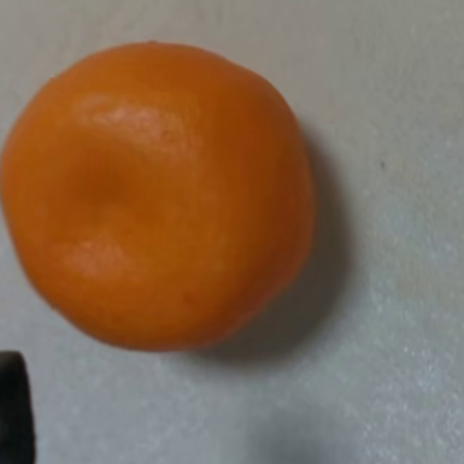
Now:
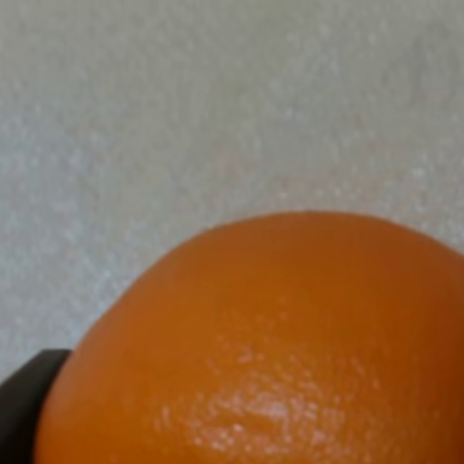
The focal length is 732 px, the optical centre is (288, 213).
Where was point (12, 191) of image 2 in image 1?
out of view
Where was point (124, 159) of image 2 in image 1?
[34, 71]
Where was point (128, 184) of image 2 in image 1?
[37, 87]
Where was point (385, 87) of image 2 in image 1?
[181, 10]
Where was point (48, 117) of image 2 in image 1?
out of view
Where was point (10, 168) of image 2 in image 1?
out of view
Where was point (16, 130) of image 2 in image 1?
out of view
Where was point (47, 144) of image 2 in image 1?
out of view
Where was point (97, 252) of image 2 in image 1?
hidden
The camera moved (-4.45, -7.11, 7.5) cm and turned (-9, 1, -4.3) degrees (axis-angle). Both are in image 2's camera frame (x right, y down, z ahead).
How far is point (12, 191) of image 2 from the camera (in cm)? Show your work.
Match in image 1: out of view, so can't triangulate
Depth ≈ 13.6 cm
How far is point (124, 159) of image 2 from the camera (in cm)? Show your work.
Match in image 1: (34, 71)
Lens distortion: small
Without the rotation = (34, 71) rotated by (9, -1, 4.3) degrees = (24, -75)
Disparity in y = -75 - 159 = -234 px
Pixels from centre = -75 - 213 = -288 px
Depth = (focal length · move down - pixels from centre · move ahead) / disparity = (732 · (-7.11) - (-288) · 7.5) / (-234) = (-5204.52 - (-2160)) / (-234) = -3044.52 / (-234) = 13.0 cm
